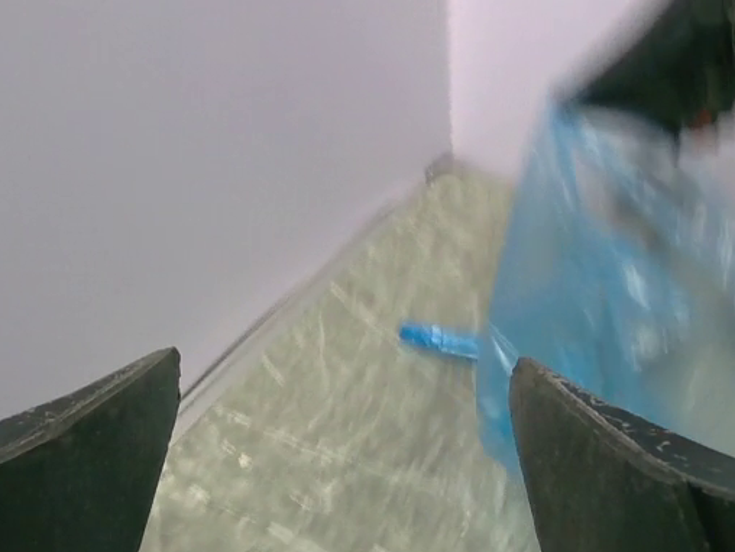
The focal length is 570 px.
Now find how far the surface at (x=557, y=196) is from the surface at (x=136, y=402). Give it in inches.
roughly 13.4 inches
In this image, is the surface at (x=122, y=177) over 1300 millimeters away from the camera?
No.
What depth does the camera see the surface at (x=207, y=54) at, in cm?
Somewhere near 58.1 centimeters.
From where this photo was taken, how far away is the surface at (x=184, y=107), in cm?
Roughly 58.2 centimeters from the viewpoint.
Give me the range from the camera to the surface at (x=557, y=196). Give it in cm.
The camera is 39.5 centimeters from the surface at (x=557, y=196).
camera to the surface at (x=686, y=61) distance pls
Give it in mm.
319 millimeters or so.
